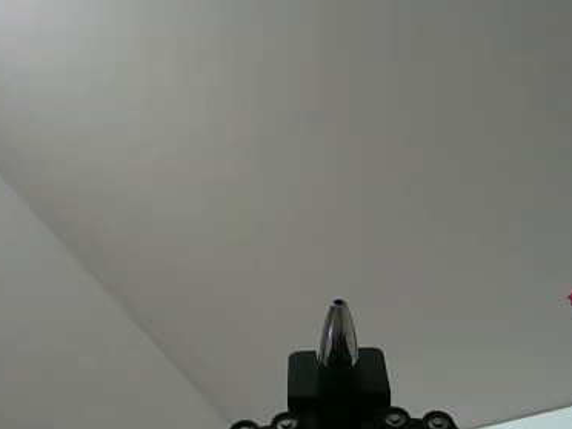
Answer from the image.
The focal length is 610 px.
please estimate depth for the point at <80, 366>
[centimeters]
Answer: Approximately 76.0 cm.
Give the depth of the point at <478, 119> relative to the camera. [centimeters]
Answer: Approximately 42.7 cm.
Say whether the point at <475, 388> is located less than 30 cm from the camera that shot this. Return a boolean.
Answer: False
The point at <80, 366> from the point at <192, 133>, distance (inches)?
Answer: Approximately 13.5 in.
